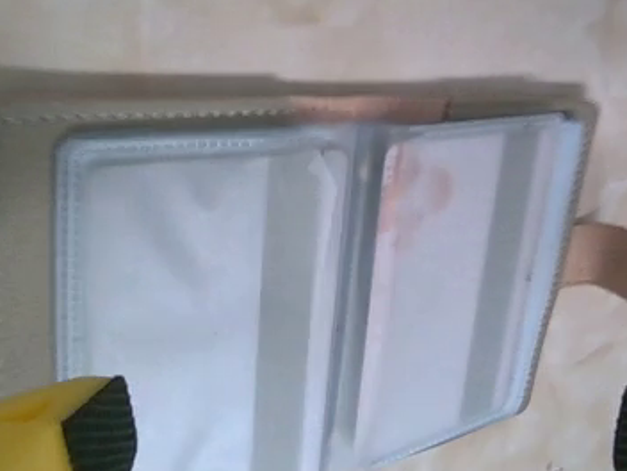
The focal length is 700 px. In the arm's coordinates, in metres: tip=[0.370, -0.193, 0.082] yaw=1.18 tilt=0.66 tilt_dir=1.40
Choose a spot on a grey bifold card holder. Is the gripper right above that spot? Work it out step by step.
Grey bifold card holder: pixel (316, 282)
Spot straight below the gripper: (199, 259)
Error right in the picture ≈ 0.026 m
Error up in the picture ≈ -0.012 m
Picture right, in the arm's axes = (cos(yaw), sin(yaw)) = (cos(1.18), sin(1.18)) = (0.381, 0.925)
Picture up, in the arm's axes = (-sin(yaw), cos(yaw)) = (-0.925, 0.381)
Move = error right · picture right + error up · picture up = 0.026 · (0.381, 0.925) + (-0.012) · (-0.925, 0.381) = (0.021, 0.019) m
Target = tip + move = (0.370, -0.193) + (0.021, 0.019) = (0.391, -0.174) m
Length of the move = √(0.021² + 0.019²) = 0.028 m
Lined up (within 0.02 m)? 0.028 ≥ 0.02, so no
